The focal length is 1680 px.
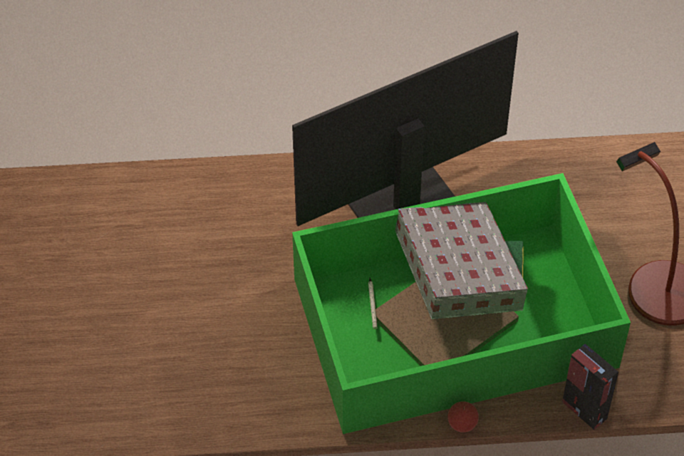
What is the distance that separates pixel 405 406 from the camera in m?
3.388

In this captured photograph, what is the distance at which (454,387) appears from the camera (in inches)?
133.14

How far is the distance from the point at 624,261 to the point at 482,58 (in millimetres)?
562

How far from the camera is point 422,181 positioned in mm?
3790

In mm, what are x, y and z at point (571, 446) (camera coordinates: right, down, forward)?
(563, 535, 4108)

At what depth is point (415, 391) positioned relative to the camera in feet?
10.993

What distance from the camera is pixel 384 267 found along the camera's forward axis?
11.991ft

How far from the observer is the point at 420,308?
3.564 meters

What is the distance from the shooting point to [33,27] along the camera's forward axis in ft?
16.284

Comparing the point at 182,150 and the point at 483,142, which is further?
the point at 182,150

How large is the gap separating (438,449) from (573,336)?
2.796 feet

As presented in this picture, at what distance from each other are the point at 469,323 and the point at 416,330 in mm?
115

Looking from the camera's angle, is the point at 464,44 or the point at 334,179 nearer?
the point at 334,179

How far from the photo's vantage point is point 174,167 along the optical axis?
383.0 centimetres

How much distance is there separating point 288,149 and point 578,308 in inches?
52.49

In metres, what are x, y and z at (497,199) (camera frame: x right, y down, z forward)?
(0.333, -0.060, 3.589)

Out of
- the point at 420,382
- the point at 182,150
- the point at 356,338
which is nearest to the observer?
the point at 420,382
